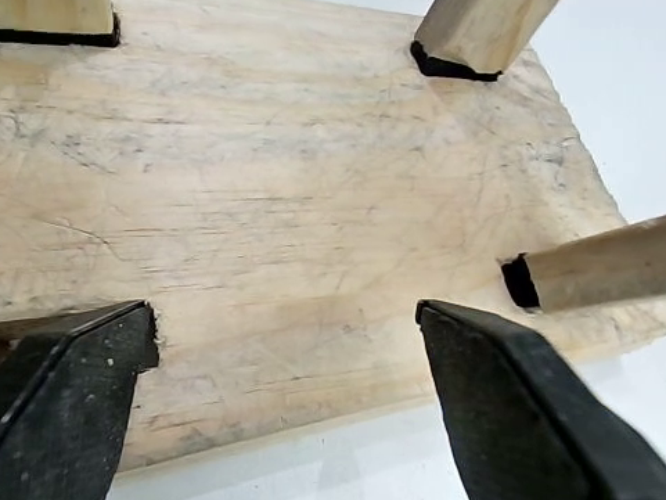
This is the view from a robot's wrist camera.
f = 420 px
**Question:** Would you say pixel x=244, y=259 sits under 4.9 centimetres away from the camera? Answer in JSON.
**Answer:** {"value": false}

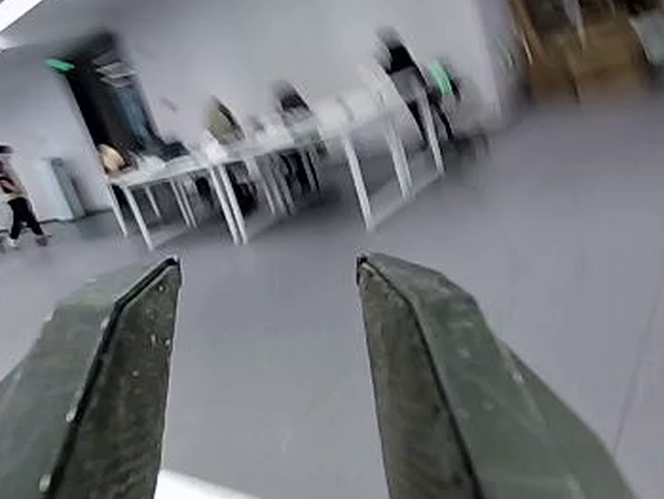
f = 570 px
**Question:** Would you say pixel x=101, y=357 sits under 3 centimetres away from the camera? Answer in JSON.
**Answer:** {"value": false}

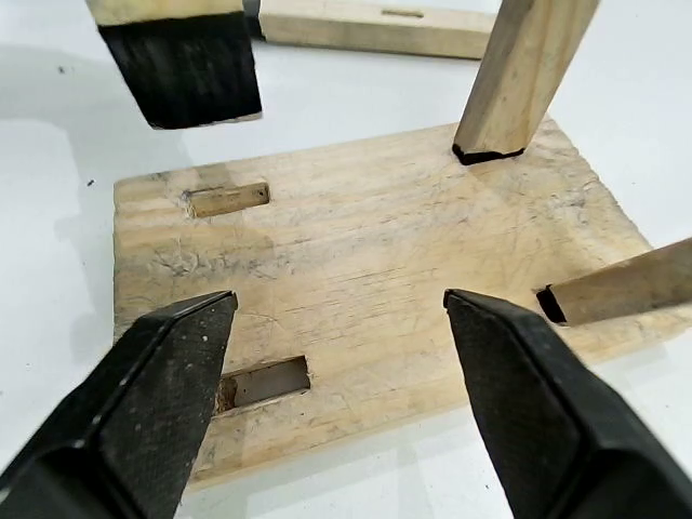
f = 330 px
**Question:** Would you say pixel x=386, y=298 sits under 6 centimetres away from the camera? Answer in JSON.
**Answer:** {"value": false}

